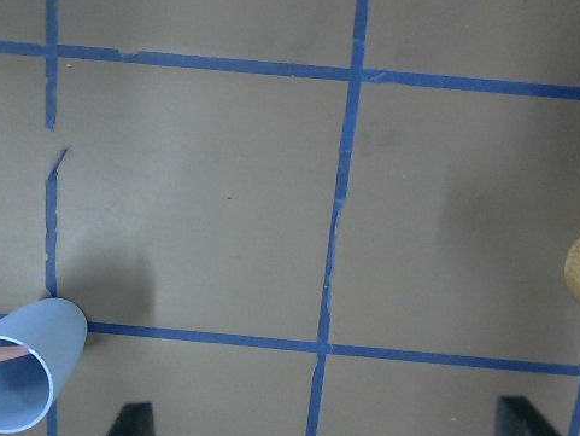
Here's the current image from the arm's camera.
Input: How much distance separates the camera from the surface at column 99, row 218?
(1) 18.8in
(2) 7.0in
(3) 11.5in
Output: 1
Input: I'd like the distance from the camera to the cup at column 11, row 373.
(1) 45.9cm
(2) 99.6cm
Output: 1
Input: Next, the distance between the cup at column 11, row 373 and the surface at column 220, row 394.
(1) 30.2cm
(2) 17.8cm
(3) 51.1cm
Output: 2
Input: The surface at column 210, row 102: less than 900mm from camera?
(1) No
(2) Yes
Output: 2
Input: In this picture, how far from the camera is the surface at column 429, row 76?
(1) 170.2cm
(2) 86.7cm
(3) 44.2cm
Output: 3
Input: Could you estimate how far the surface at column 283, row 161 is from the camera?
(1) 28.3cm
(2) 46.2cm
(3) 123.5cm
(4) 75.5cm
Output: 2
